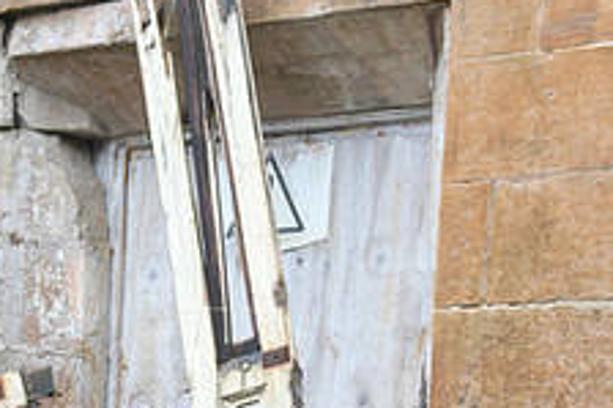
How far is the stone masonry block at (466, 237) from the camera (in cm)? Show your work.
Edge pixels: (466, 183), (460, 306)
True span ≈ 37.6 cm
Span in the image = √((466 − 460)² + (306 − 183)²) = 123 px
Focal length ≈ 1420 px
Distance from the camera = focal length × true span ÷ span in the image = 1420 × 37.6 ÷ 123 = 434.1 cm
